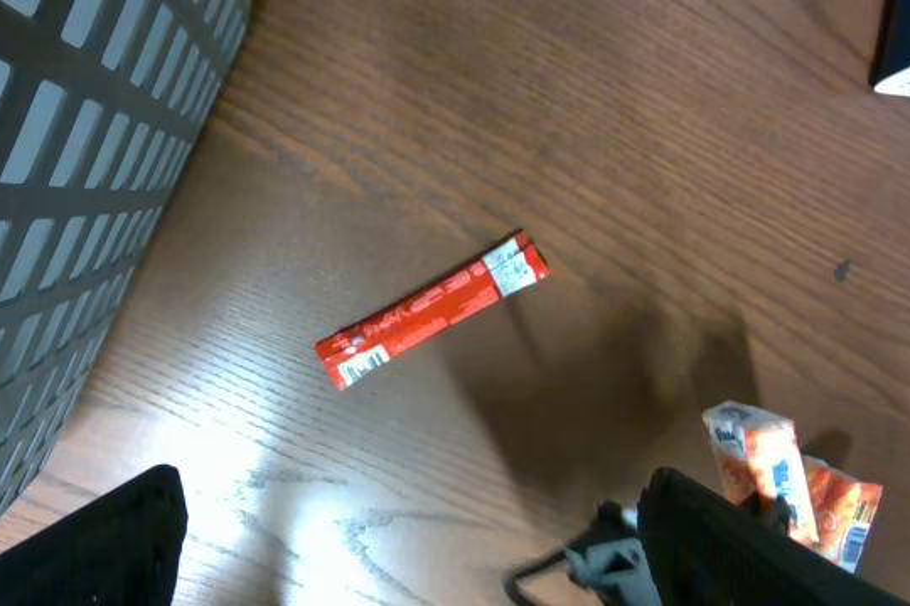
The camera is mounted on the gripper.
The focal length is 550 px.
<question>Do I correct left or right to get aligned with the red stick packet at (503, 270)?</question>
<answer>right</answer>
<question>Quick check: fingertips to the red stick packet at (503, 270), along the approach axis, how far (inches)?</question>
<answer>10.2 in</answer>
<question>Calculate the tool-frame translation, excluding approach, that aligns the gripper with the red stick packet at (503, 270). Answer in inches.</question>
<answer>right by 2.4 in, then down by 2.6 in</answer>
